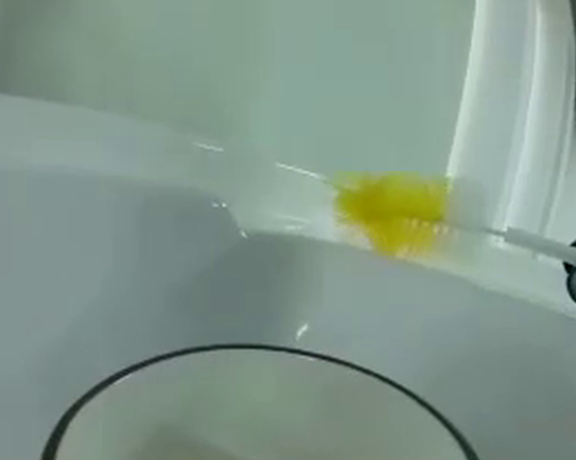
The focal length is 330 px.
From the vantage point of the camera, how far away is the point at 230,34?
41.9 centimetres

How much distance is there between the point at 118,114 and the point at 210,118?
11.8 centimetres

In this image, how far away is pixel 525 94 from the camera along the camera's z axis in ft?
3.384

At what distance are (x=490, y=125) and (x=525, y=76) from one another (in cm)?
27.4

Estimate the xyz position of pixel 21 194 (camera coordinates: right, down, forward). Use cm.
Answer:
(-10.5, -1.9, 11.2)

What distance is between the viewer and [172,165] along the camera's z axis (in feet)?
0.701

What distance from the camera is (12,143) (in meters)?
0.146

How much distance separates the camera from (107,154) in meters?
0.175

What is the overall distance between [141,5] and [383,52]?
48.8cm

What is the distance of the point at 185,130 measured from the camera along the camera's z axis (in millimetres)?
394

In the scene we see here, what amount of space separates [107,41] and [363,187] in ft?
0.975

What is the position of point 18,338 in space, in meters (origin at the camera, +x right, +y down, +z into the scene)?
(-0.091, 0.033, 0.089)

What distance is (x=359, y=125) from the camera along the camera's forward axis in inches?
25.22

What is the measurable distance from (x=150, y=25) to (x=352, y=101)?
1.249ft

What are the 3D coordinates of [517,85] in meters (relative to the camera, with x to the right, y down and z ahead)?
(0.758, -0.508, 1.028)

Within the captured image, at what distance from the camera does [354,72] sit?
0.611 m

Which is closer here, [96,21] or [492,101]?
[96,21]

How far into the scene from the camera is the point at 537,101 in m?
1.066

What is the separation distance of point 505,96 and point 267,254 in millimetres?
1184

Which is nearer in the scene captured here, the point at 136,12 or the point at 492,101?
the point at 136,12
